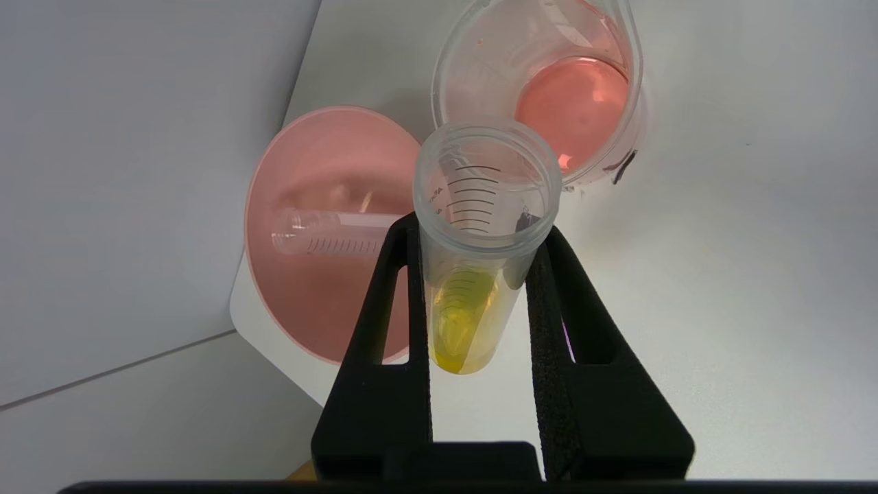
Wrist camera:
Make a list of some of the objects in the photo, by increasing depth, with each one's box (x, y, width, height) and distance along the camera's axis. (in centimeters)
- clear beaker: [431, 0, 214, 185]; 25.5 cm
- clear graduated tube: [272, 208, 129, 49]; 29.7 cm
- pink bowl: [245, 106, 175, 257]; 29.9 cm

